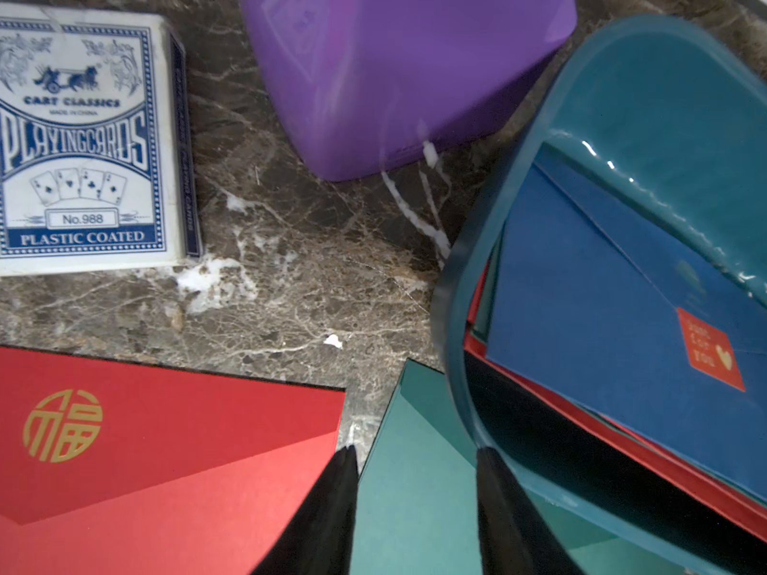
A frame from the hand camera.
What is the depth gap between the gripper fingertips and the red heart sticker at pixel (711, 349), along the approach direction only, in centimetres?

5.3

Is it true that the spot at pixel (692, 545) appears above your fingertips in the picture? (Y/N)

N.

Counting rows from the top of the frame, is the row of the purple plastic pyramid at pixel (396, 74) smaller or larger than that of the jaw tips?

Smaller.

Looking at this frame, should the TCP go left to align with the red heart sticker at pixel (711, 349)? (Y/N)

N.

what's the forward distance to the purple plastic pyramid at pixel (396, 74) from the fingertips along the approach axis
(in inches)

1.7

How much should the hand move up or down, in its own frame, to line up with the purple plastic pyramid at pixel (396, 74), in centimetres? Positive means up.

9.5

